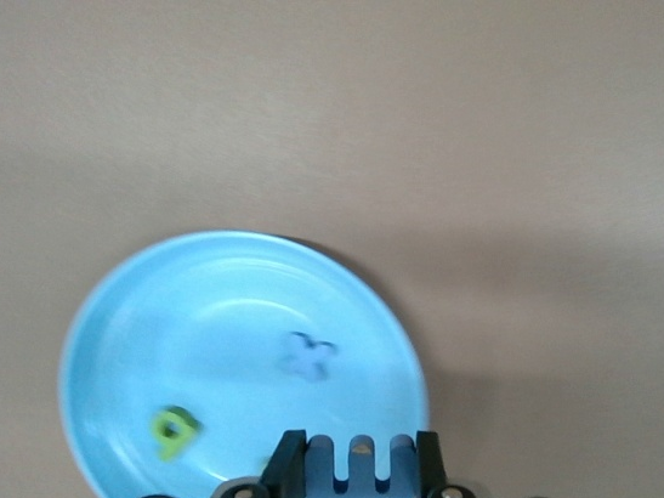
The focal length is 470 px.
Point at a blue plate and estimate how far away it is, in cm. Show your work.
Pixel: (221, 340)
Opposite edges: (59, 393), (405, 336)
Size in the image = √((405 - 59)² + (393 - 336)²) = 351 px
True size ≈ 19.1 cm
Distance = focal length · true size / size in the image = 470 · 19.1 / 351 = 25.6 cm
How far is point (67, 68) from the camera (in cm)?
24.8
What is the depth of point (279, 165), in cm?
25.4
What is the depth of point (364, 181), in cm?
25.4
